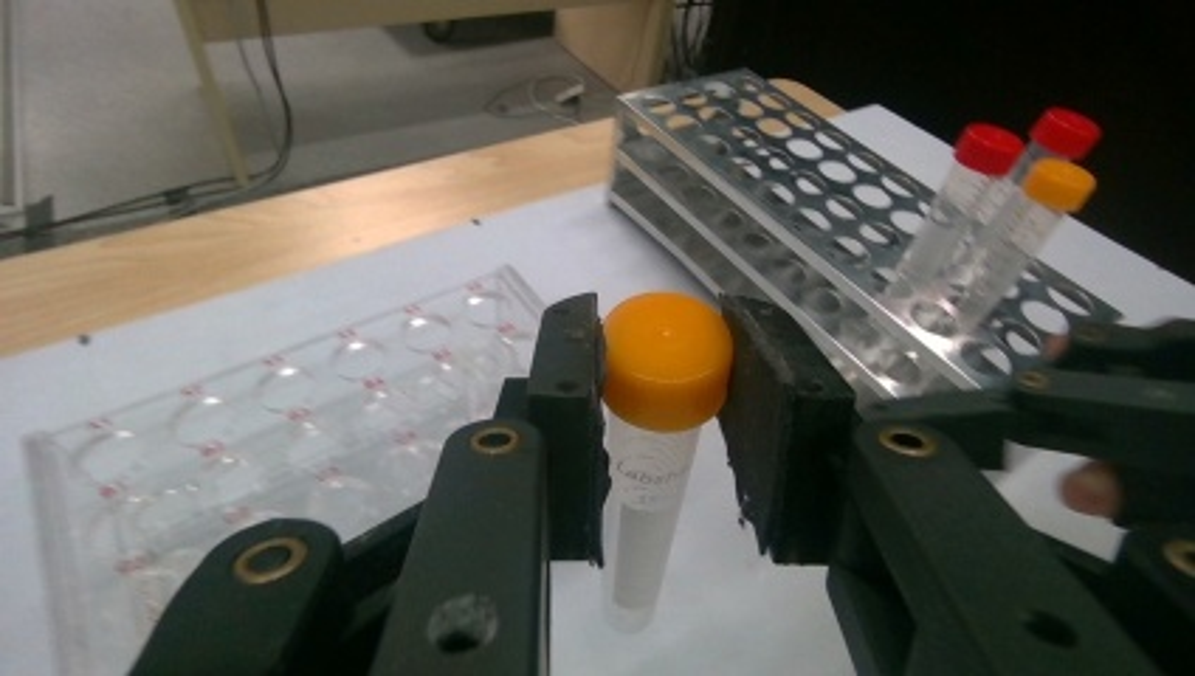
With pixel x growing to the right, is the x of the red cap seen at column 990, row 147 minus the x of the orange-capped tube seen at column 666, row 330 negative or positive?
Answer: Positive
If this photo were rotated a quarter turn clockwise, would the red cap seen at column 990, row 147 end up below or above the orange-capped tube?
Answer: Below
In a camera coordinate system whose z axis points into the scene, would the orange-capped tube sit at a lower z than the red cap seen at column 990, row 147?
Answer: Yes
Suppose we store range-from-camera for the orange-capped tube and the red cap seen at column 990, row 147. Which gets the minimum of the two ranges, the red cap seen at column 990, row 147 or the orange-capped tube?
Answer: The orange-capped tube
